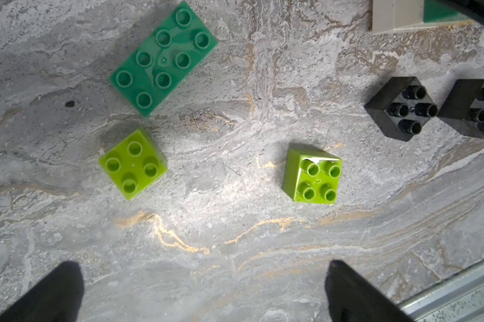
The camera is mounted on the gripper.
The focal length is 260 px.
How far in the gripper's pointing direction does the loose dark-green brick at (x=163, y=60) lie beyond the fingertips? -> About 9.2 centimeters.
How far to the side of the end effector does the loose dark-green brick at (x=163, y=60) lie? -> Left by 2.4 centimeters.
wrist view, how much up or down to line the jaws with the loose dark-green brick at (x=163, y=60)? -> Up by 5.3 centimeters.
